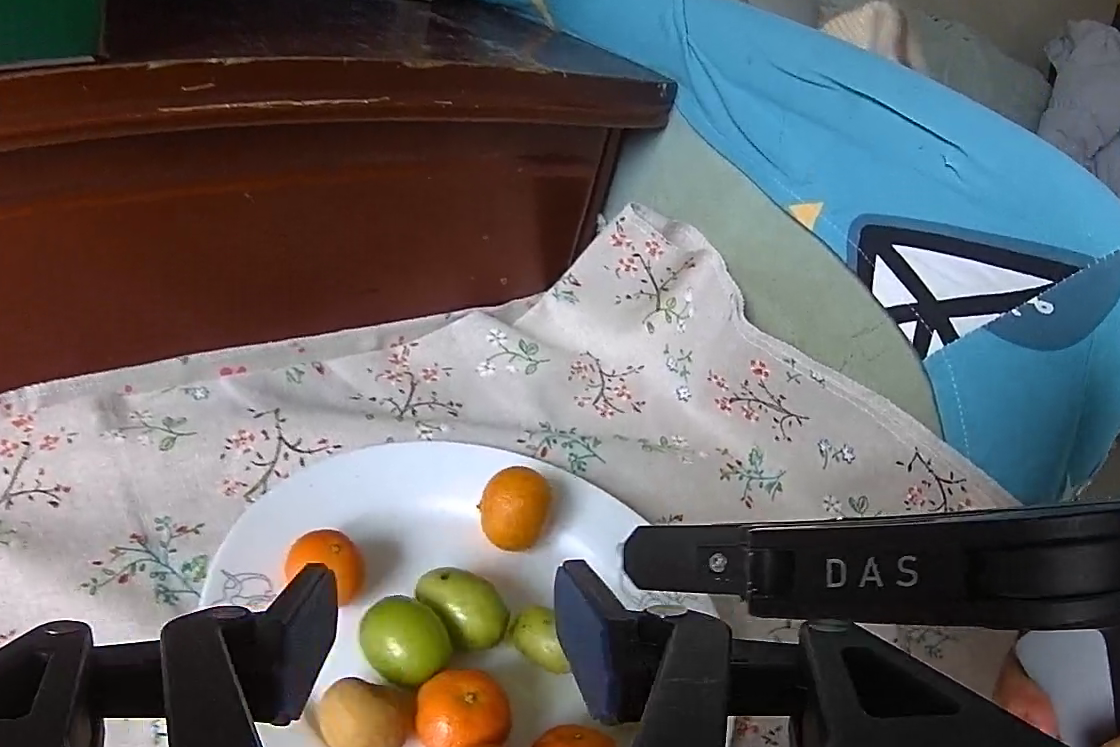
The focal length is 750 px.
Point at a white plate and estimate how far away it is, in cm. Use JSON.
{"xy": [406, 501], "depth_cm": 31.8}
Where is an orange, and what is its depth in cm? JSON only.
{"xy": [461, 708], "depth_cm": 22.3}
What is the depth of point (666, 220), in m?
0.388
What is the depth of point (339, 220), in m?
0.351
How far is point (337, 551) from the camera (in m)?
0.262
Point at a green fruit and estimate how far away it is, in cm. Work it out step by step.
Pixel: (473, 609)
Edges: (437, 569), (496, 643)
Size in pixels = √((496 - 437)² + (643 - 569)²) = 95 px
Real size ≈ 3.5 cm
Depth = focal length × real size / size in pixels = 750 × 3.5 / 95 = 27.6 cm
